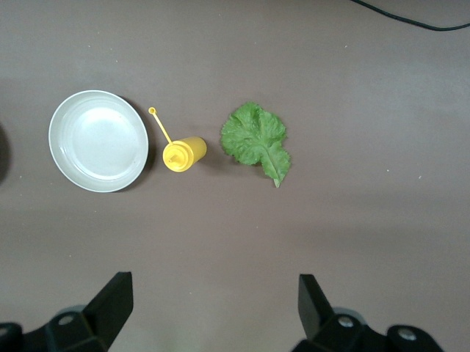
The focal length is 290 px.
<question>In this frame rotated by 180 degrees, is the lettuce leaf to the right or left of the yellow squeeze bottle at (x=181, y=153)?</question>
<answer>left</answer>
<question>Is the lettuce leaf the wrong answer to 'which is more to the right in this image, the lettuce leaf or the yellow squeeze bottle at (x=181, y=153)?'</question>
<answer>no</answer>
